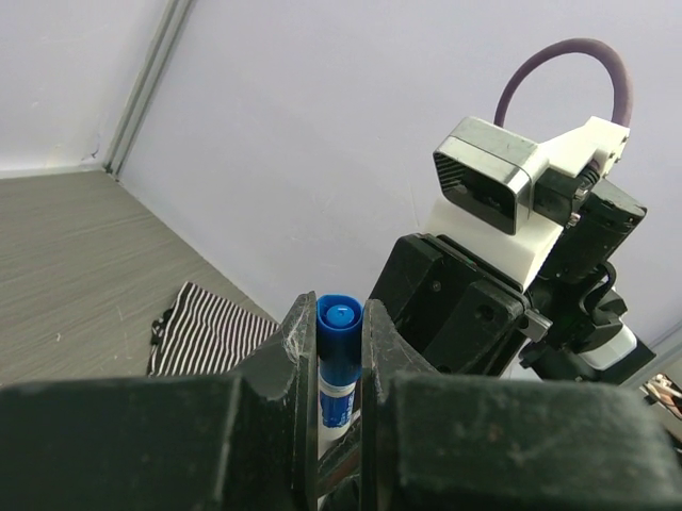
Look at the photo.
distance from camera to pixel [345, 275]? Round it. 80 cm
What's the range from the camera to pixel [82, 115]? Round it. 76 cm
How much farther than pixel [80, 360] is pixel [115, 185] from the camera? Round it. 32 cm
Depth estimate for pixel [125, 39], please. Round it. 73 cm
